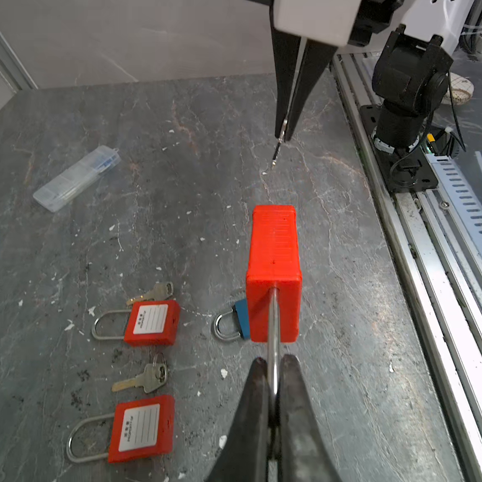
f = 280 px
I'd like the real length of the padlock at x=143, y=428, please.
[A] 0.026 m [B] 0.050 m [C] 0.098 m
[C]

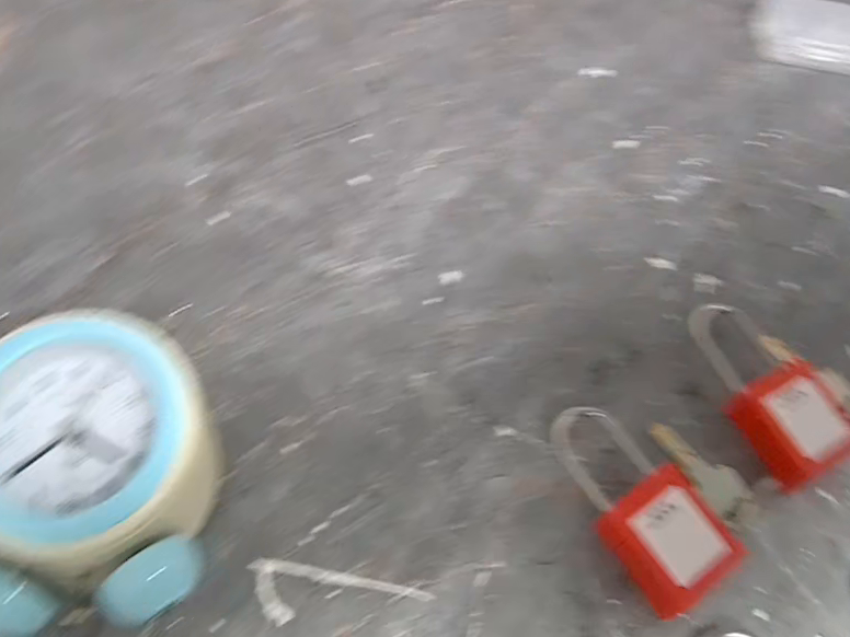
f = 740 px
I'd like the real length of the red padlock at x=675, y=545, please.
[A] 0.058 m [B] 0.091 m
[B]

